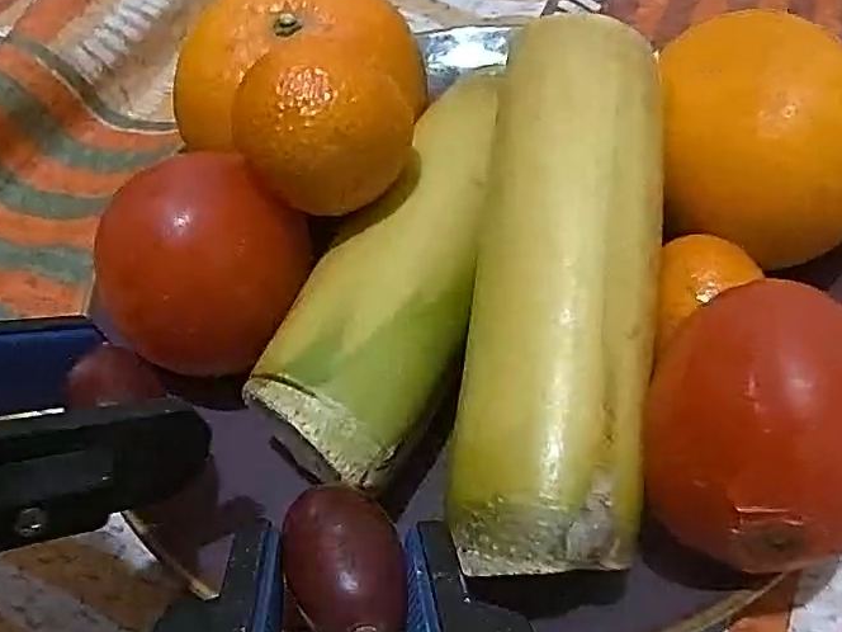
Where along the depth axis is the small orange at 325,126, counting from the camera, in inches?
About 5.8 in.
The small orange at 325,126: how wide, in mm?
About 37 mm.
